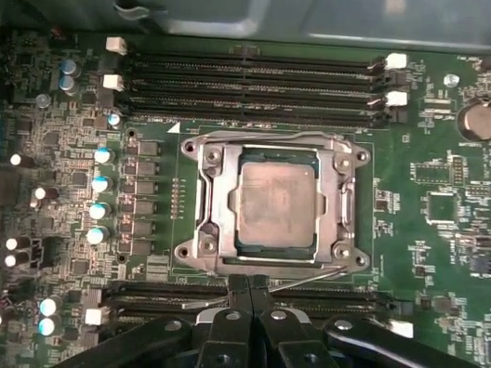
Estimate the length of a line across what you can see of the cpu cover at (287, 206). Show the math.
True span ≈ 8.3 cm
Endpoints: (195, 206), (353, 206)
Span in pixels = 353 − 195 = 158 px
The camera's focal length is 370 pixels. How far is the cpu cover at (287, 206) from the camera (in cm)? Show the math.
Distance = focal length × true span ÷ span in pixels = 370 × 8.3 ÷ 158 = 19.4 cm
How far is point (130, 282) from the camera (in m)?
0.189
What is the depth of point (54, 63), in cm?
20.4
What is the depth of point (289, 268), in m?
0.193
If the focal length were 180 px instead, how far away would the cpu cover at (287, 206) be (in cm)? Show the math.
Distance = focal length × true span ÷ span in pixels = 180 × 8.3 ÷ 158 = 9.5 cm
